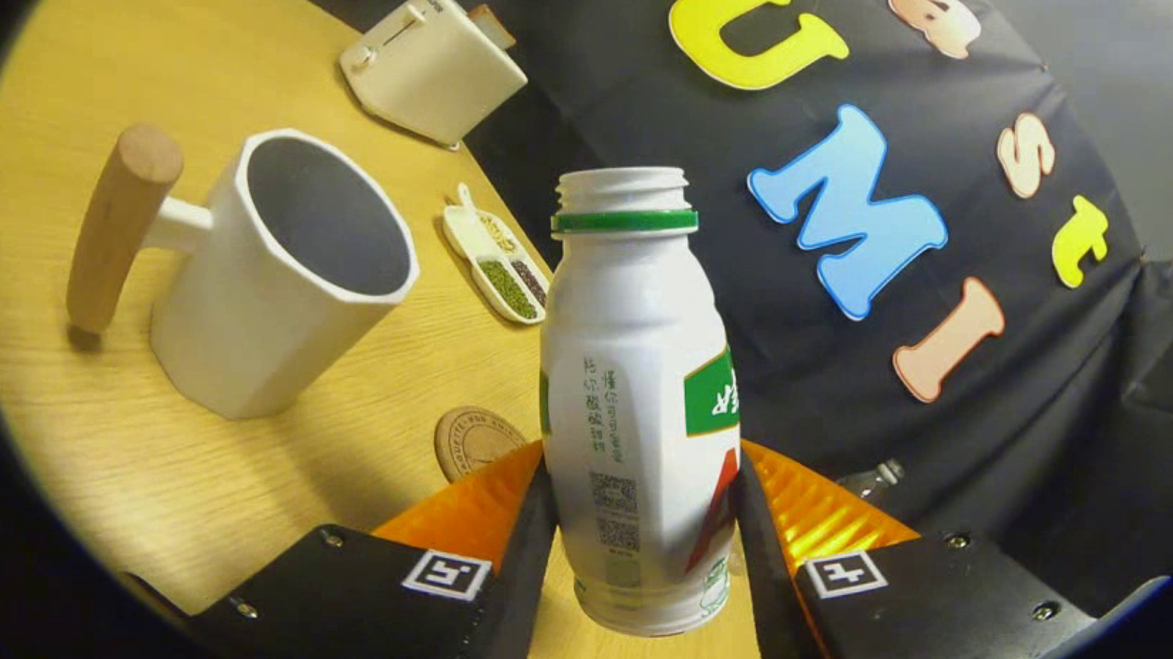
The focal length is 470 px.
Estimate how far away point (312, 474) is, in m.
0.130
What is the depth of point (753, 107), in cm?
74.9
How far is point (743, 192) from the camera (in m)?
0.761
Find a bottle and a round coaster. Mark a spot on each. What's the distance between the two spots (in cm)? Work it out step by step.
Bottle: at (637, 376), depth ≈ 9.9 cm
Round coaster: at (473, 436), depth ≈ 23.8 cm
Difference in the image plane ≈ 12.9 cm
Depth difference = 23.8 − 9.9 = 13.9 cm
Straight-line distance = √(difference in the image plane² + depth difference²) = √(12.9² + 13.9²) = 19.0 cm
